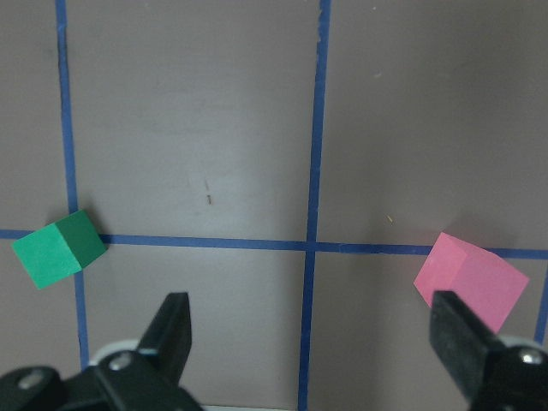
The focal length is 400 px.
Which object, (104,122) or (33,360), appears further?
(33,360)

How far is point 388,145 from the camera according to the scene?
1.229 feet

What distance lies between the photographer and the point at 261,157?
0.381 metres

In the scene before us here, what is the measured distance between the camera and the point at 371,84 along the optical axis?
363 mm

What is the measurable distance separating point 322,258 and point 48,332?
1.005 ft

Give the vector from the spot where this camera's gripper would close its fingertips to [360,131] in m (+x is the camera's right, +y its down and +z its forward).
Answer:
(0.063, -0.107, 0.214)

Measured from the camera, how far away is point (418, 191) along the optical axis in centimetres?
38.3

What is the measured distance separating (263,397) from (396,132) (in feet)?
1.031

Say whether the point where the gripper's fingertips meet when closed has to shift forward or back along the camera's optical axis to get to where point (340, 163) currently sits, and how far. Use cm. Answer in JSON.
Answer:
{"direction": "forward", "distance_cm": 22.1}

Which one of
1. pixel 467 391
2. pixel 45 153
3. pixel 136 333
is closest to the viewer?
pixel 467 391

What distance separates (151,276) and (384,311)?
0.792ft

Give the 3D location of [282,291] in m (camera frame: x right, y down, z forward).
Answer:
(0.001, 0.089, 0.411)

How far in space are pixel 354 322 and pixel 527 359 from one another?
12.99 inches

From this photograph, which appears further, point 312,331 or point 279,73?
point 312,331

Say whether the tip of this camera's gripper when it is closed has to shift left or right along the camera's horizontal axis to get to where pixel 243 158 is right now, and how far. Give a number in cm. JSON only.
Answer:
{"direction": "left", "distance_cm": 4.7}

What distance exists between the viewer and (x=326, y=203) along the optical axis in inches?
15.32

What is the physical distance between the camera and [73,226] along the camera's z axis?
374 millimetres

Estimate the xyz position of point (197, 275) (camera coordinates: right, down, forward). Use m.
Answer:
(-0.086, 0.073, 0.411)

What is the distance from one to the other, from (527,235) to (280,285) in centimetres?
24.7

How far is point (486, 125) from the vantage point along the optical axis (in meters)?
0.367

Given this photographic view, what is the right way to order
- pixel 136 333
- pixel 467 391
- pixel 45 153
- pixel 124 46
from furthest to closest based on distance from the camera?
pixel 136 333, pixel 45 153, pixel 124 46, pixel 467 391

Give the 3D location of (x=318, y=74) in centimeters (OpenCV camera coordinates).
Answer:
(3.4, -11.8, 36.3)

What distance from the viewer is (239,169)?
385 millimetres

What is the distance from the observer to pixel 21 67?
370 millimetres

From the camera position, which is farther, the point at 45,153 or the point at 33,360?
the point at 33,360

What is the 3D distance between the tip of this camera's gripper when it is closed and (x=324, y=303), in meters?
0.263

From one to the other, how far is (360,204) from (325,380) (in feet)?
0.648
